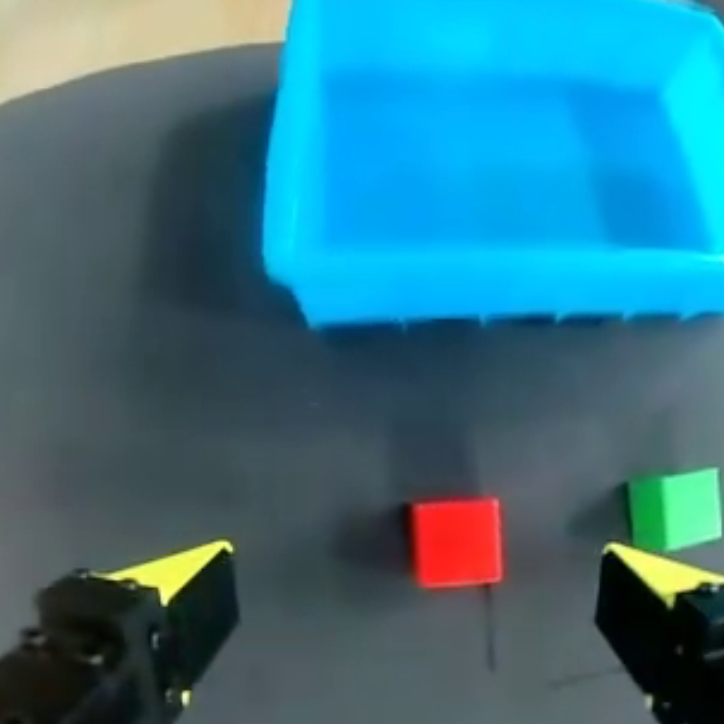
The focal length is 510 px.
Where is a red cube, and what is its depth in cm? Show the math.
Position in the image: (454, 543)
Edge pixels: (413, 543), (502, 543)
Span in the image = 502 - 413 = 89 px
True span ≈ 3.1 cm
Distance = focal length · true span / span in the image = 510 · 3.1 / 89 = 17.8 cm
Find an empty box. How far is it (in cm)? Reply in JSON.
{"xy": [528, 149], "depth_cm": 23.8}
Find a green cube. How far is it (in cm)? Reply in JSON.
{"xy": [674, 504], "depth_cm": 17.4}
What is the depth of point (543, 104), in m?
0.246
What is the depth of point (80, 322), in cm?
20.7
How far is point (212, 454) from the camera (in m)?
0.197
